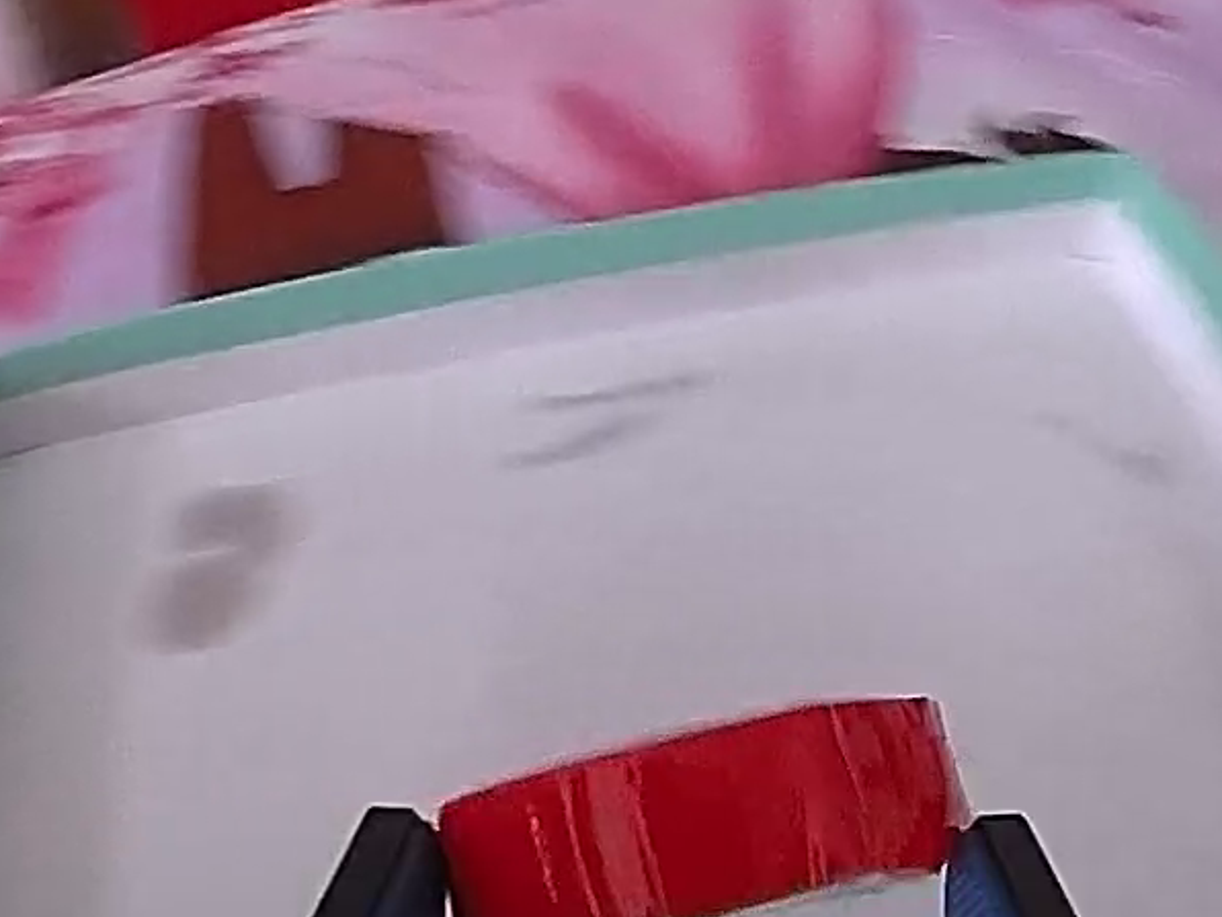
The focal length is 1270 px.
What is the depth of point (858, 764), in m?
0.11
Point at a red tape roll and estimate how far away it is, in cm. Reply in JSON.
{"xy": [778, 805], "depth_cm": 10.5}
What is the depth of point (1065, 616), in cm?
23.2
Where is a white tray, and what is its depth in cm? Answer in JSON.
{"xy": [220, 575], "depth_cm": 25.2}
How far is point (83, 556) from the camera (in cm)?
25.7
